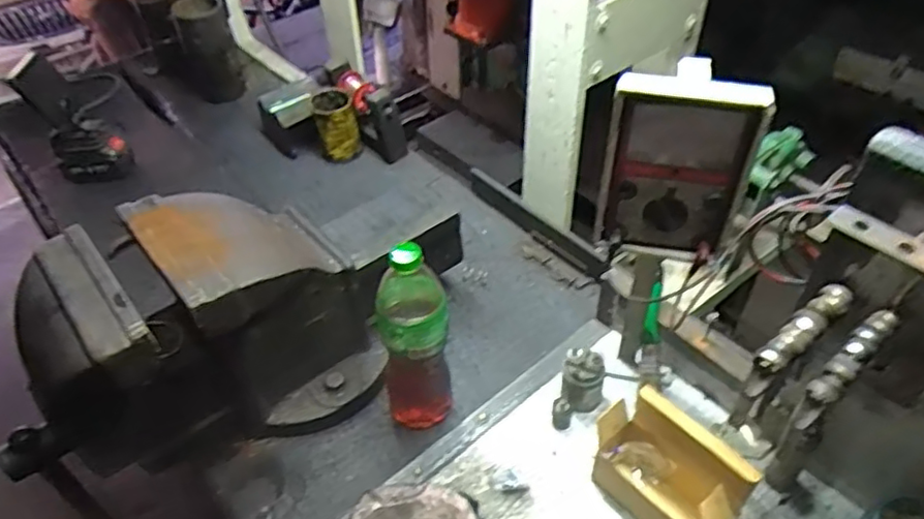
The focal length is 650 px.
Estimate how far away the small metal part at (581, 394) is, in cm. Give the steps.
Edge pixels: (585, 348), (564, 430)
Actual size ≈ 9.8 cm
Size in pixels = sqrt((585 - 564)^2 + (430 - 348)^2) = 85 px
Distance = focal length * actual size / size in pixels = 650 * 9.8 / 85 = 74.9 cm
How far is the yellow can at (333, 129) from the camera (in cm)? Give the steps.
Edge pixels: (326, 87), (347, 161)
Actual size ≈ 13.8 cm
Size in pixels = sqrt((347 - 326)^2 + (161 - 87)^2) = 77 px
Distance = focal length * actual size / size in pixels = 650 * 13.8 / 77 = 116.5 cm
